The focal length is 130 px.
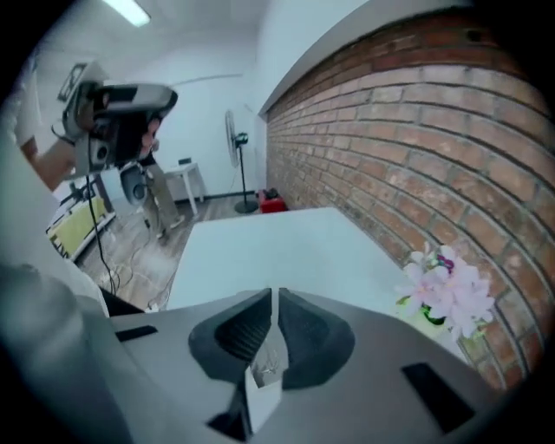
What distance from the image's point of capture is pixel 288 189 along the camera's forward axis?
47.21 inches

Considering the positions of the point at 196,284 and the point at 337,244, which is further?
the point at 337,244

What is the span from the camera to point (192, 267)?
0.30 metres

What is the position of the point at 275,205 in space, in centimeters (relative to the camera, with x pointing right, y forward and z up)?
(-1.9, 112.7, 15.3)

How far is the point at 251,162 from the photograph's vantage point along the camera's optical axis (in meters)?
2.16

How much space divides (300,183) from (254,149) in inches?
62.13

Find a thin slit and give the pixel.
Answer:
(272,298)

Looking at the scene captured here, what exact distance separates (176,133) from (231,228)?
2409mm

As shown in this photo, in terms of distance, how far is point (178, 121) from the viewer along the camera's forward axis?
58.27 inches

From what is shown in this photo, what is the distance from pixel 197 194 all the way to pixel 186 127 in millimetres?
1219

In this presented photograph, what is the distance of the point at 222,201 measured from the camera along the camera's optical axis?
2.31 meters

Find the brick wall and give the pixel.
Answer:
[417, 130]

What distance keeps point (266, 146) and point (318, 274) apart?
2.20 meters

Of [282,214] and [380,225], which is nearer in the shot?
[380,225]

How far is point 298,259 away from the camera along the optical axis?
33.2cm

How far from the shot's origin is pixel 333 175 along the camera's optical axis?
0.56m

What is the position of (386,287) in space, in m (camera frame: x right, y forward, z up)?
(0.266, 0.247, -0.156)

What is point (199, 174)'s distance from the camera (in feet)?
6.79

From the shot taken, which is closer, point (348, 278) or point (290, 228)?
point (348, 278)
